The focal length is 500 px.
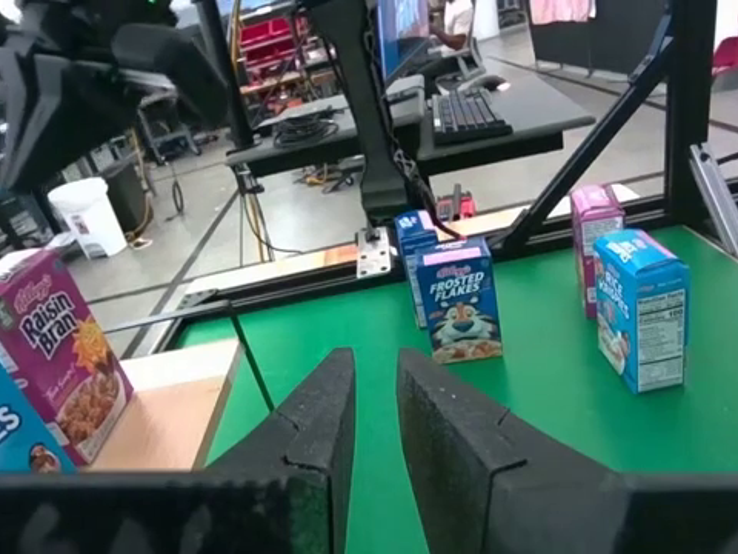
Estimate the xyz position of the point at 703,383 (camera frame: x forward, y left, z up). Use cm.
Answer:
(44.4, -28.4, -9.1)

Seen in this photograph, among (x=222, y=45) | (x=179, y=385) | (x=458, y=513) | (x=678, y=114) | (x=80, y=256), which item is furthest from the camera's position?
(x=80, y=256)

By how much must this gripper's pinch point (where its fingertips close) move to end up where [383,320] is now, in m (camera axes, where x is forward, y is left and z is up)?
(0.534, -0.016, -0.036)

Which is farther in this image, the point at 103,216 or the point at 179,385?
the point at 103,216

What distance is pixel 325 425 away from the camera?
0.226 feet

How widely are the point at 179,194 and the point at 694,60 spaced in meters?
4.682

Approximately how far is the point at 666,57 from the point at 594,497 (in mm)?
699

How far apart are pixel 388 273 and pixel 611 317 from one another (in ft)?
1.071

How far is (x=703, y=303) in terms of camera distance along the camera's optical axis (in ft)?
1.762

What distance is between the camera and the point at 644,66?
0.611 m

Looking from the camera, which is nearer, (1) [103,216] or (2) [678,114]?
(2) [678,114]

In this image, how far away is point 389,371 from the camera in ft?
1.804

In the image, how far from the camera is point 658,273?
391 millimetres

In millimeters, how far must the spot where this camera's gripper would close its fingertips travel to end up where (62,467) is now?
217

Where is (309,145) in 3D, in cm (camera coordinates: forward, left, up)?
(109.2, 13.2, 28.9)

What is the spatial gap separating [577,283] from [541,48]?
566.0 centimetres

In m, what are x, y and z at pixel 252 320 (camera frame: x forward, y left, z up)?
(0.724, 0.172, -0.065)

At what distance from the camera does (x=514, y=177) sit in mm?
2978

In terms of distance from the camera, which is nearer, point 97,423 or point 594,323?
point 97,423

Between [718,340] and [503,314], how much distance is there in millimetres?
203

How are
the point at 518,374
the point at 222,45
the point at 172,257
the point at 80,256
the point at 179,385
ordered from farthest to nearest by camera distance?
the point at 80,256
the point at 172,257
the point at 222,45
the point at 518,374
the point at 179,385

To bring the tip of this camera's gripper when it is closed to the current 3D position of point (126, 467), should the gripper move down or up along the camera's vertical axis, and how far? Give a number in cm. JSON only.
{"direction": "down", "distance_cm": 9.5}

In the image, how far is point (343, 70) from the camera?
0.580 meters

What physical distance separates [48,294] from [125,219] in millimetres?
4135

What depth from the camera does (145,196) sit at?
428.8 cm

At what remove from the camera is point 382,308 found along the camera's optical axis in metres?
0.672

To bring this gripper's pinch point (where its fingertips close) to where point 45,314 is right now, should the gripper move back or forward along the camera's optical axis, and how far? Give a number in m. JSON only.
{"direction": "forward", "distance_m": 0.182}
